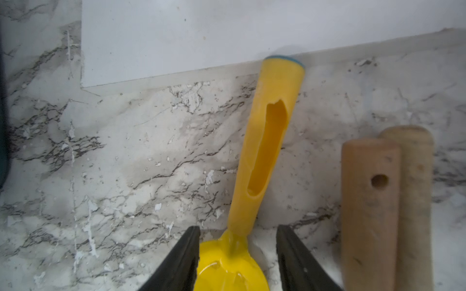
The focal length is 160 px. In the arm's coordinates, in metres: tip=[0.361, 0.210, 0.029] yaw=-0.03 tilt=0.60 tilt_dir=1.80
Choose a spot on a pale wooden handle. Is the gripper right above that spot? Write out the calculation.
Pale wooden handle: pixel (369, 156)
Going straight down, the gripper lands at: (236, 232)
Gap right in the image ≈ 0.064 m
Gap up in the image ≈ 0.044 m
Image right, in the arm's axes = (cos(yaw), sin(yaw)) = (cos(-0.03), sin(-0.03)) = (1.000, -0.030)
Image up, in the arm's axes = (-sin(yaw), cos(yaw)) = (0.030, 1.000)
Move = gap right * image right + gap up * image up = 0.064 * (1.000, -0.030) + 0.044 * (0.030, 1.000) = (0.065, 0.042) m
Goal = tip + move = (0.361, 0.210) + (0.065, 0.042) = (0.426, 0.252) m
Distance to move = sqrt(0.065^2 + 0.042^2) = 0.077 m
Lined up (within 0.02 m)? 0.077 >= 0.02, so no
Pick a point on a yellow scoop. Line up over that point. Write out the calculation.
Yellow scoop: pixel (228, 270)
Going straight down, the gripper lands at: (236, 232)
Gap right in the image ≈ -0.007 m
Gap up in the image ≈ -0.027 m
Image right, in the arm's axes = (cos(yaw), sin(yaw)) = (cos(-0.03), sin(-0.03)) = (1.000, -0.030)
Image up, in the arm's axes = (-sin(yaw), cos(yaw)) = (0.030, 1.000)
Move = gap right * image right + gap up * image up = -0.007 * (1.000, -0.030) + (-0.027) * (0.030, 1.000) = (-0.008, -0.027) m
Goal = tip + move = (0.361, 0.210) + (-0.008, -0.027) = (0.353, 0.183) m
Distance to move = sqrt((-0.008)^2 + (-0.027)^2) = 0.028 m
Lined up already (within 0.02 m)? 0.028 >= 0.02, so no
